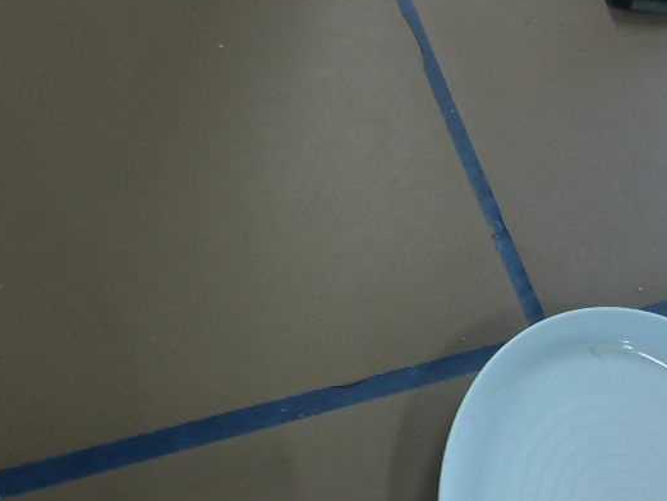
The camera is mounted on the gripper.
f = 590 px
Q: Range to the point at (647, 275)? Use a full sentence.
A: Along the camera's viewing axis, the point at (647, 275) is 30 centimetres out.
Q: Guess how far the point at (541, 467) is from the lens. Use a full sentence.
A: The camera is separated from the point at (541, 467) by 25 centimetres.
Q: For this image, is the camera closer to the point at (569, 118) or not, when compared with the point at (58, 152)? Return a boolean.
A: False
